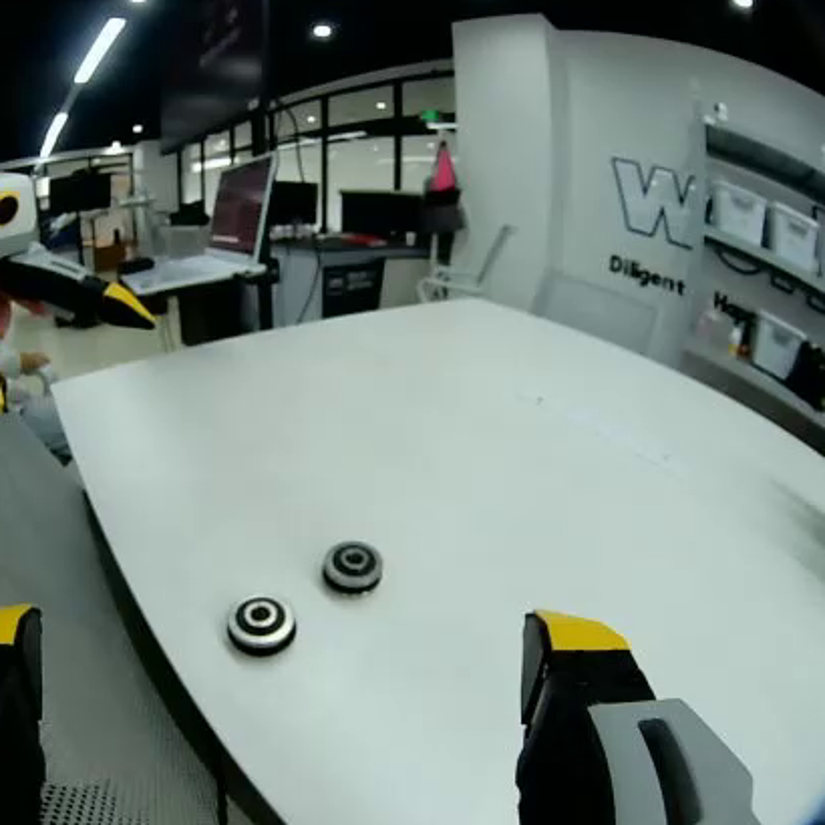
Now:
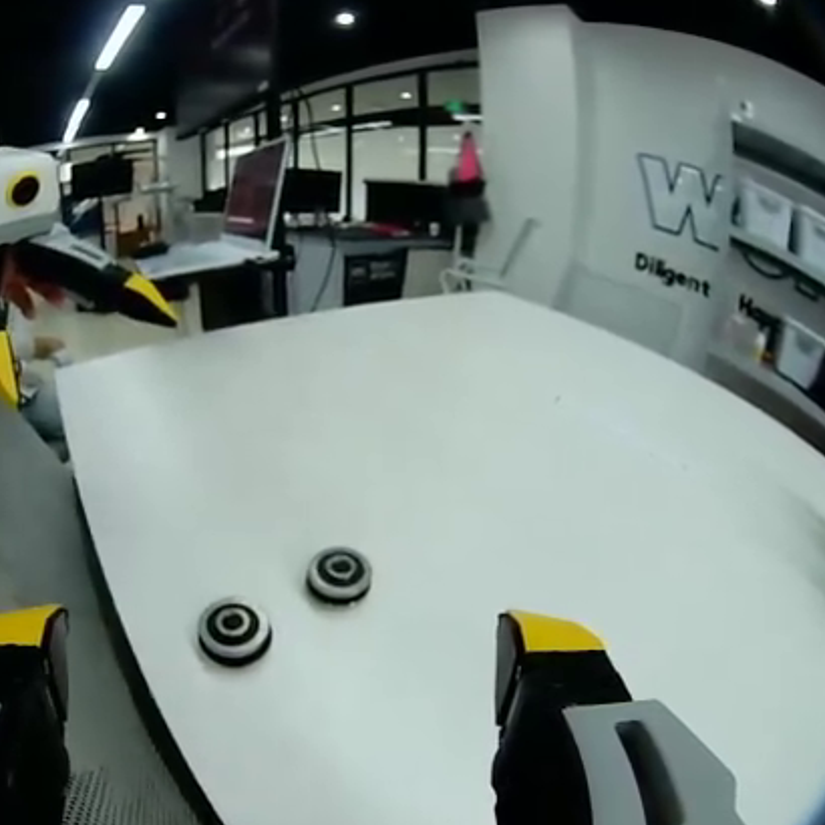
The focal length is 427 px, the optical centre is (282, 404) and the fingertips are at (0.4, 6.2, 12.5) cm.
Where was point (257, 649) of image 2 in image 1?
[284, 639]
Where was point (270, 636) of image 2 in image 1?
[295, 627]
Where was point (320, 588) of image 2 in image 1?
[336, 579]
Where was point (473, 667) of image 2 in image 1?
[501, 659]
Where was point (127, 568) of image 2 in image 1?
[147, 568]
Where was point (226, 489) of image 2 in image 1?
[236, 492]
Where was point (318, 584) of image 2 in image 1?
[334, 575]
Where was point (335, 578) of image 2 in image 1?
[349, 569]
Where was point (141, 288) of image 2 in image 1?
[122, 297]
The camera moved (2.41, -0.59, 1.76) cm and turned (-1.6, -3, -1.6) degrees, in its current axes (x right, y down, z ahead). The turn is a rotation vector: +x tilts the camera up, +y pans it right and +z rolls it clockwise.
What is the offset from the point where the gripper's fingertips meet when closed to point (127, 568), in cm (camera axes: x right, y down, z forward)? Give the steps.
Match in image 1: (147, 568)
Lens distortion: too large to triangulate
Depth by eye ≈ 27.6 cm
Right of the camera ≈ -11.1 cm
Down from the camera ≈ 11.8 cm
Offset = (right, down, depth) - fingertips = (-11.1, 11.8, 27.6) - (0.4, 6.2, 12.5) = (-11.5, 5.6, 15.1) cm
Between the fingers? no
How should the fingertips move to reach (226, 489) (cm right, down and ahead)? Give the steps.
Match in image 1: (236, 492)
Lens distortion: small
Corrected for the turn = (236, 492) rotated by (1.6, 3, 1.6) degrees = (256, 478)
Parallax in x = 256 - 226 = 30 px
Pixels from centre = 256 - 282 = -26 px
Depth = (focal length * move right - pixels from centre * move ahead) / parallax = (427 * 2.41 - (-26) * 1.76) / 30 = (1029.07 - (-45.76)) / 30 = 1074.83 / 30 = 35.8 cm
Right of the camera ≈ -4.9 cm
Down from the camera ≈ 7.4 cm
Offset = (right, down, depth) - fingertips = (-4.9, 7.4, 35.8) - (0.4, 6.2, 12.5) = (-5.3, 1.2, 23.3) cm
Between the fingers? no
